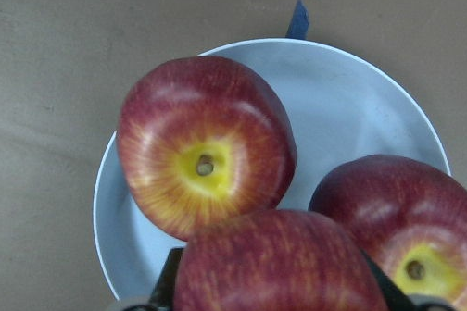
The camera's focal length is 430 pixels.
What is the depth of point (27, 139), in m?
0.232
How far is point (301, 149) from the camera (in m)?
0.227
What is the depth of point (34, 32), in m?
0.224
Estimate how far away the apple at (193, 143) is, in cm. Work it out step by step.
Real size ≈ 6.7 cm
Edge pixels: (123, 170), (284, 110)
Size in the image = √((284 - 123)² + (170 - 110)²) = 172 px
Depth = focal length · real size / size in the image = 430 · 6.7 / 172 = 16.8 cm
